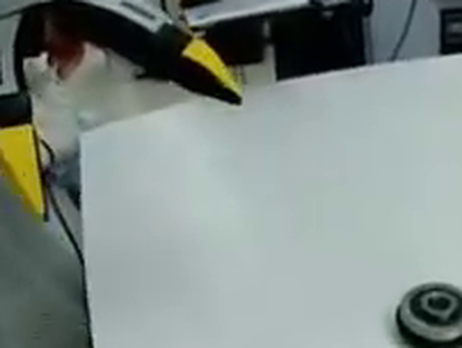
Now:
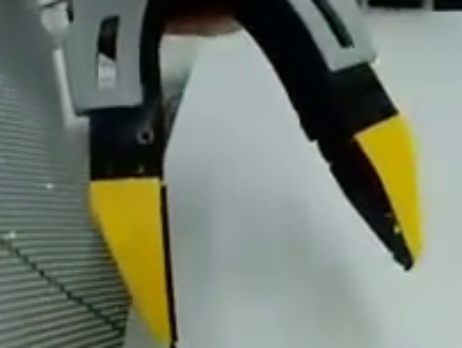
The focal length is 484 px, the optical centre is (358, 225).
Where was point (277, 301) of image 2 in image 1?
[202, 336]
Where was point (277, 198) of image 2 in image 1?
[182, 263]
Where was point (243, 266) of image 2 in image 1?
[170, 317]
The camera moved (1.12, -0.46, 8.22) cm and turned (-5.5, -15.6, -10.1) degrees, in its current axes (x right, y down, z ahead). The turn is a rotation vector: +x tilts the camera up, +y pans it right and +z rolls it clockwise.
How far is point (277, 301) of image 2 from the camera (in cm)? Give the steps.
Match in image 1: (202, 336)
Lens distortion: too large to triangulate
Depth: about 19.5 cm
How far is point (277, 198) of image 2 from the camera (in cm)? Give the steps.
Match in image 1: (182, 263)
Lens distortion: too large to triangulate
Depth: about 25.1 cm
